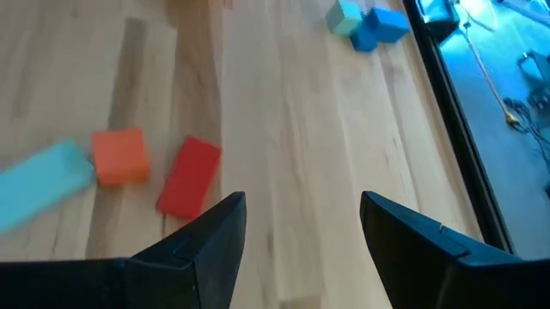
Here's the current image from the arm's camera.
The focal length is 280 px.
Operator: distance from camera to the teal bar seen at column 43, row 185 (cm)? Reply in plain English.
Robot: Relative to the camera, the teal bar seen at column 43, row 185 sits at a depth of 17.0 centimeters.
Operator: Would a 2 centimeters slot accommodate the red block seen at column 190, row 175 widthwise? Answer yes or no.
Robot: no
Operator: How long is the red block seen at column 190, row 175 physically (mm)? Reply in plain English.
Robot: Tip to tip, the red block seen at column 190, row 175 measures about 61 millimeters.
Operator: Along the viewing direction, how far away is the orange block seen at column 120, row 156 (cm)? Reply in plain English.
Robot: The orange block seen at column 120, row 156 has a depth from the camera of 18.1 centimeters.
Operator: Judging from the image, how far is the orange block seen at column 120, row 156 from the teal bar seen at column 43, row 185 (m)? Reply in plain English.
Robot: The vector from the orange block seen at column 120, row 156 to the teal bar seen at column 43, row 185 has a length of 0.047 meters.
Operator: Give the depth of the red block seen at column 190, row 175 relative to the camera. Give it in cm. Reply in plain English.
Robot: Relative to the camera, the red block seen at column 190, row 175 sits at a depth of 20.8 centimeters.
